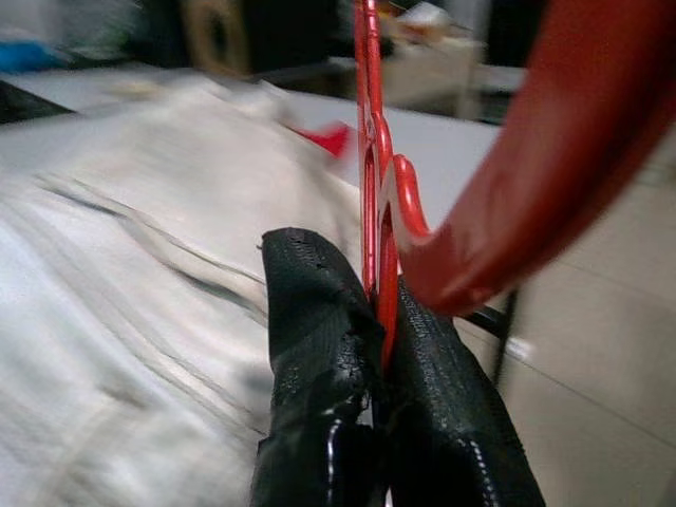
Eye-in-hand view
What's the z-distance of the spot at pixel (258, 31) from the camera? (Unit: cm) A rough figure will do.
About 87 cm.
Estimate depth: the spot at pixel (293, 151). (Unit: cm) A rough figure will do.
About 26 cm.
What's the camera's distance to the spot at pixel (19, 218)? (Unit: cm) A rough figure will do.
About 19 cm.
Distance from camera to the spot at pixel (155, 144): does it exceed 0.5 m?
No.
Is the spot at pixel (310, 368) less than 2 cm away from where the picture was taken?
No.
